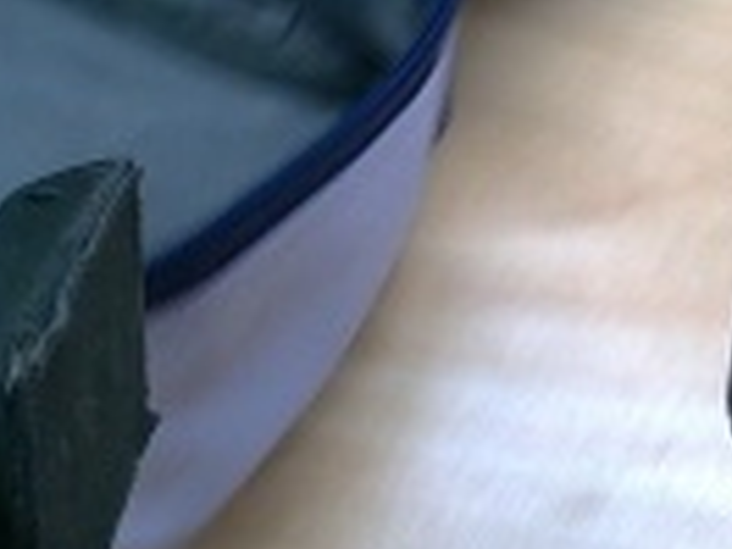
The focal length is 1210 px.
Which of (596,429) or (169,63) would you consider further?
(169,63)

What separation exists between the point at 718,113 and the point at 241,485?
94mm

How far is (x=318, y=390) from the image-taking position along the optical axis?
0.165 m

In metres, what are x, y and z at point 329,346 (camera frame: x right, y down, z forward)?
(-0.005, 0.010, 0.165)

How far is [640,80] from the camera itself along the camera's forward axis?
19.4 centimetres

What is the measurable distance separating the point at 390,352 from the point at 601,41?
2.68 inches

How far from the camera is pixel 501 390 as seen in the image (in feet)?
0.541

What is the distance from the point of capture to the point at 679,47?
19.7 cm

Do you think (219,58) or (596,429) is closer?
(596,429)

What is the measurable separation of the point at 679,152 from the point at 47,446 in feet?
0.445

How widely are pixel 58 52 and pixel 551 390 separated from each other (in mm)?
98

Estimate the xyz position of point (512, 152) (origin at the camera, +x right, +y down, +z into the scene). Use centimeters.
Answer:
(2.3, -1.9, 18.7)

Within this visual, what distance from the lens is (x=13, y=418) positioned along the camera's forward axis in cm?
6.7

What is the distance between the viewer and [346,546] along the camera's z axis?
154 mm

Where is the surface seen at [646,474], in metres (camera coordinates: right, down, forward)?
(0.036, 0.025, 0.157)

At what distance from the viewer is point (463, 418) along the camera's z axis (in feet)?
0.534

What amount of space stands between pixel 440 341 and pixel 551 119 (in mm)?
44

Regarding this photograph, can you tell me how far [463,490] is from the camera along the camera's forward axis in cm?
15.7

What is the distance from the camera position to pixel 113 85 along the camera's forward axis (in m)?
0.192
